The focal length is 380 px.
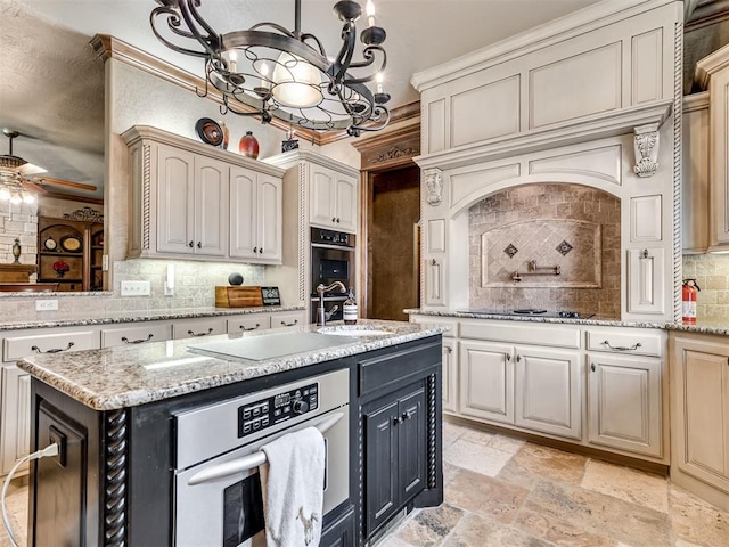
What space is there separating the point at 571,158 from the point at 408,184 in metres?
2.54

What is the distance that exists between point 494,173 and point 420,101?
1208 mm

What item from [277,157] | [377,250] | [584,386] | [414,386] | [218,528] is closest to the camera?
[218,528]

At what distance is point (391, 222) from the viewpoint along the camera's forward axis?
209 inches

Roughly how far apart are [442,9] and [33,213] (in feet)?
17.0

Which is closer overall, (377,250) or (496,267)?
(496,267)

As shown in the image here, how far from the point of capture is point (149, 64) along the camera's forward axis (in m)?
3.36

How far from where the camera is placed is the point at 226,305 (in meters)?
3.70

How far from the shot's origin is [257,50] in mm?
3094

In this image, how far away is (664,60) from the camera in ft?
8.17

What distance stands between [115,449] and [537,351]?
2.72 m

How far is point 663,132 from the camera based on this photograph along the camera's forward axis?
252 centimetres

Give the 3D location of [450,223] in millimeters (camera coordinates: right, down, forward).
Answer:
(786, -453, 3480)

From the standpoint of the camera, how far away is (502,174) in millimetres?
3195

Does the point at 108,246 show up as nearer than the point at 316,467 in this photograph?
No

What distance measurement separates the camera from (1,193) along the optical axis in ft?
12.6

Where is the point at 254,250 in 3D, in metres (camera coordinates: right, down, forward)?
(-1.10, -0.23, 3.82)

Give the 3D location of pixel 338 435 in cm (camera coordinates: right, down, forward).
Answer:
(-10, 61, 143)

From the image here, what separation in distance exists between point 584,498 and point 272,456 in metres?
1.98

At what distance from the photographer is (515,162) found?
313 centimetres

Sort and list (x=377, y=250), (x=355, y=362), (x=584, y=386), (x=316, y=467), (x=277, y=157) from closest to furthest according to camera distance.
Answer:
(x=316, y=467)
(x=355, y=362)
(x=584, y=386)
(x=277, y=157)
(x=377, y=250)

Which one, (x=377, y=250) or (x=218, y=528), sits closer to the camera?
(x=218, y=528)

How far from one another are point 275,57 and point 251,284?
2.28m
